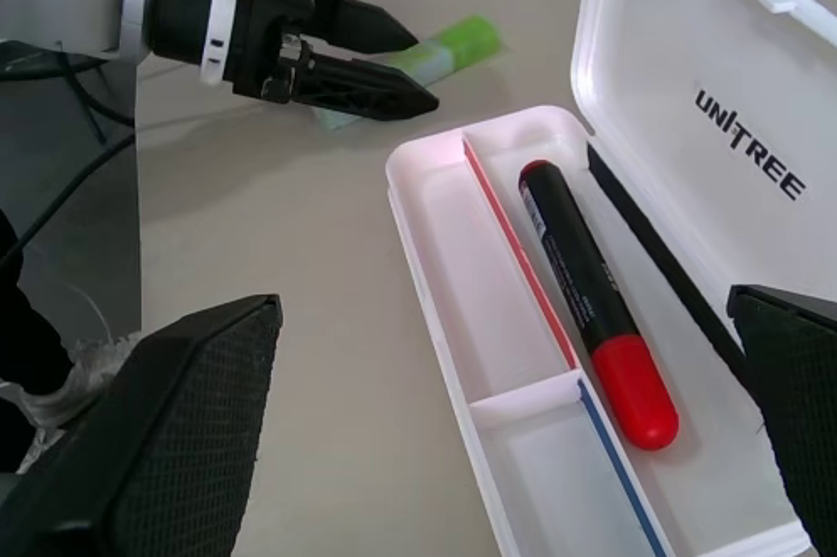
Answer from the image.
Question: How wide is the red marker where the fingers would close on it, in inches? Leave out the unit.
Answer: 0.7

